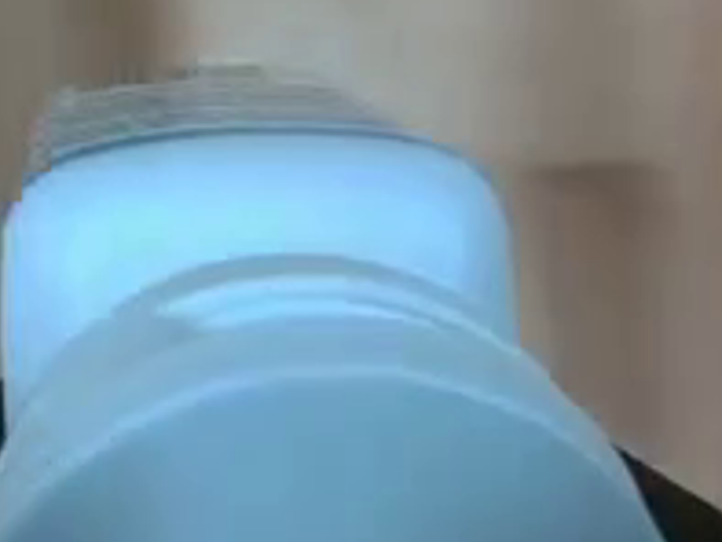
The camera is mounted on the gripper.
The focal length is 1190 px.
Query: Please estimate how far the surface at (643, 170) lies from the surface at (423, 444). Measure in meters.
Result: Looks like 0.286 m.
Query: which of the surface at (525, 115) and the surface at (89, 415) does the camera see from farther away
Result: That would be the surface at (525, 115).
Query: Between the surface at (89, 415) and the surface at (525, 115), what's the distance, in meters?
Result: Just about 0.289 m.
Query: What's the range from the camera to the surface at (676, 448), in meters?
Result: Depth: 0.346 m.
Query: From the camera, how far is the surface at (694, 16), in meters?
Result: Its depth is about 0.335 m.
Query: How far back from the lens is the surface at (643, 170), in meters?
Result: Around 0.340 m.
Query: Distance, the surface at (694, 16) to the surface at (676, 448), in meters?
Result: Roughly 0.116 m in a straight line.
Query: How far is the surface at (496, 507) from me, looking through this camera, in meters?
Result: Roughly 0.066 m.
